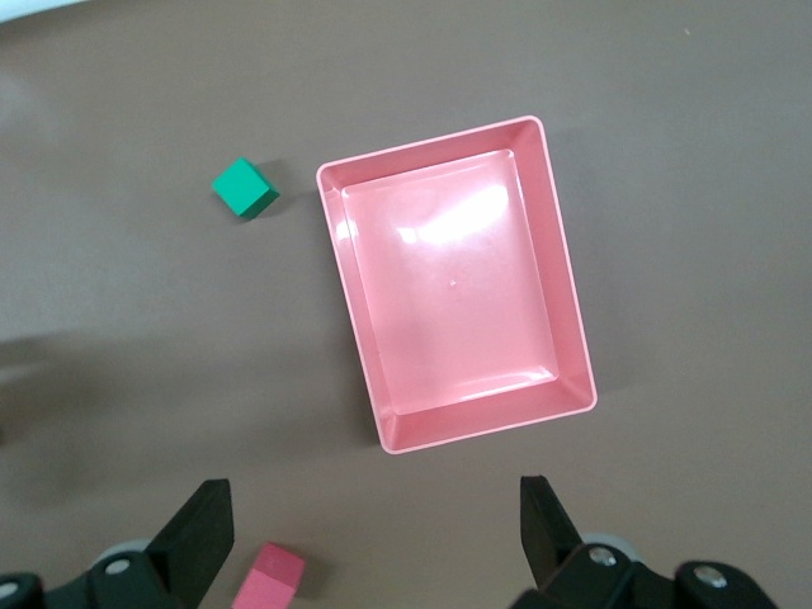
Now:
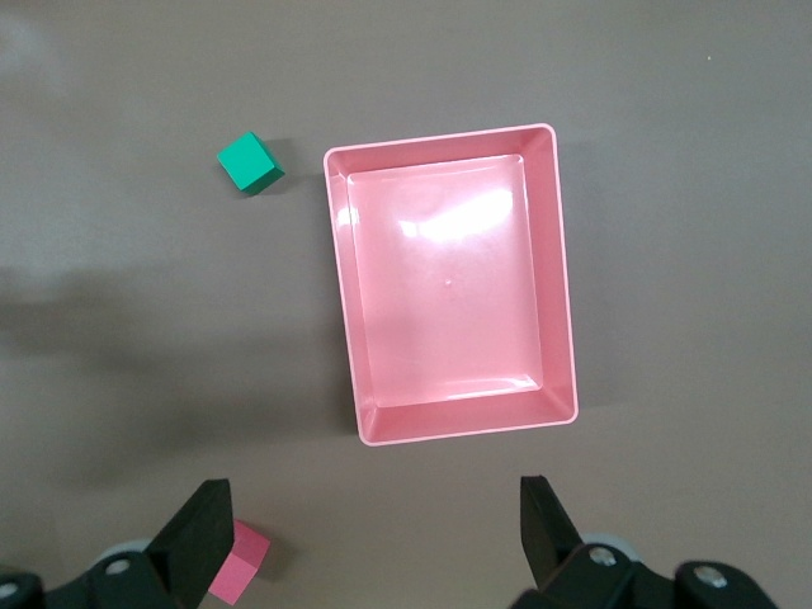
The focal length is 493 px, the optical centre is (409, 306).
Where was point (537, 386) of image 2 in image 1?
[553, 376]
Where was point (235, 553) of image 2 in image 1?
[268, 574]
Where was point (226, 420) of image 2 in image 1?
[248, 444]
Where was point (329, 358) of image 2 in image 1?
[343, 371]
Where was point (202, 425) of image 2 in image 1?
[225, 452]
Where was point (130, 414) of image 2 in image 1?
[153, 448]
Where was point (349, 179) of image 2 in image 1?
[344, 192]
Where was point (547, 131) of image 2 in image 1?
[534, 123]
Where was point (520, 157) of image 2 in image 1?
[510, 152]
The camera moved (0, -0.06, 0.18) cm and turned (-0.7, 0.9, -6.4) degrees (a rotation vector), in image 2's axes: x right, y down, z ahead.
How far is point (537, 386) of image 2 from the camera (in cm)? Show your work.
Same point in image 1: (553, 376)
Lens distortion: small
Without the rotation = (553, 376) rotated by (0.7, -0.9, 6.4) degrees = (536, 385)
Shift in x = 536 - 537 = -1 px, too small to triangulate
Depth ≈ 62.3 cm
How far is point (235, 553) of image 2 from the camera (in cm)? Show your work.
Same point in image 1: (268, 574)
Lens distortion: small
Without the rotation = (268, 574) rotated by (0.7, -0.9, 6.4) degrees = (232, 550)
Shift in x = 232 - 235 = -3 px, too small to triangulate
Depth ≈ 59.9 cm
